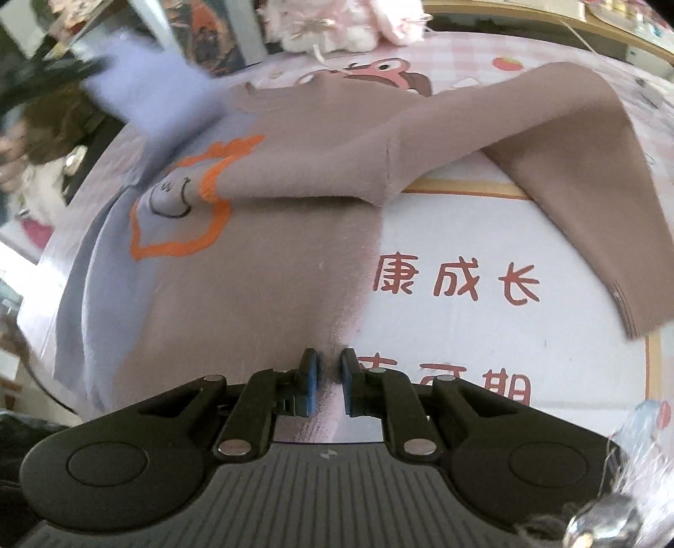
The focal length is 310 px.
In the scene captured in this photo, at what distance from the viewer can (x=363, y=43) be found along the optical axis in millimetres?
318

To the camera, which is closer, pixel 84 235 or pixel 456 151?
pixel 456 151

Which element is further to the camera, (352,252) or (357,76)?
(357,76)

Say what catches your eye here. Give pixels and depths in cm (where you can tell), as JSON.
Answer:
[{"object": "pink plush toy", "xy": [337, 21], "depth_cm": 29.9}, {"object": "mat", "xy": [484, 235], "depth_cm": 17.6}, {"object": "taupe sleeve", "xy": [568, 147], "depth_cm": 17.1}, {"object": "sweater", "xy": [261, 295], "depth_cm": 18.3}, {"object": "lilac sleeve", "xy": [160, 84]}]

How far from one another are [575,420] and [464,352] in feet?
0.254

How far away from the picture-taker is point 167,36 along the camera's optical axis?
416mm

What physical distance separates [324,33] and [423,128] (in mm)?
289

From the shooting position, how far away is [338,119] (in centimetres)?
26.0

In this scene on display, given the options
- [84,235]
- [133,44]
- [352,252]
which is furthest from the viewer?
[84,235]

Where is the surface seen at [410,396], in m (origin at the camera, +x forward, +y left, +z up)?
(0.078, -0.023, -0.031)

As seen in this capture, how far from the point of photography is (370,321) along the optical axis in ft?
0.581

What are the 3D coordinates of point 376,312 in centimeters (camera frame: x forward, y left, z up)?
(17.8, -2.9, -1.8)

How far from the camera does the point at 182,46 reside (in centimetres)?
42.9

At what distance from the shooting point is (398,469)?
0.166 feet

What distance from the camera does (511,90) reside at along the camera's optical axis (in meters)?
0.146

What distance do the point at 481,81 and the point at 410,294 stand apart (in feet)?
0.812

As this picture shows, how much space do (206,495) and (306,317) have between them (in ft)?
0.417

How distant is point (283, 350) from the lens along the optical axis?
0.161 m
